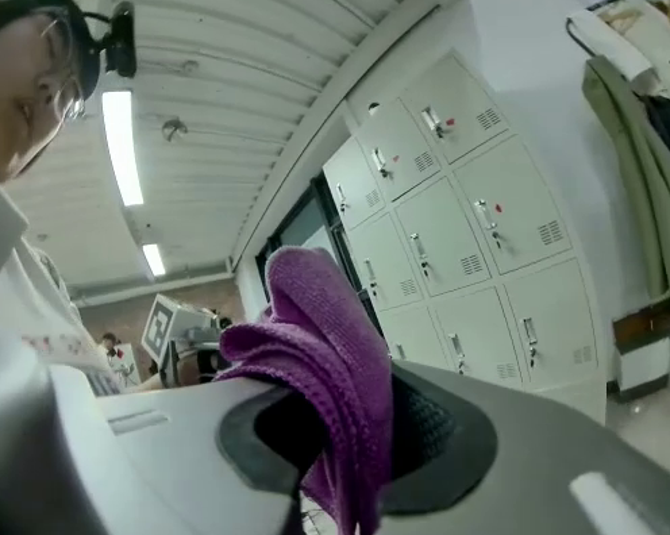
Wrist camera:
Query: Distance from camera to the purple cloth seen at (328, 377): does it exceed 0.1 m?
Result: No
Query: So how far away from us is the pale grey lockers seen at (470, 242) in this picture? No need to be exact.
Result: 0.6 m
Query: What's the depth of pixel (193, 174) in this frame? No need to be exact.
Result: 2.0 m
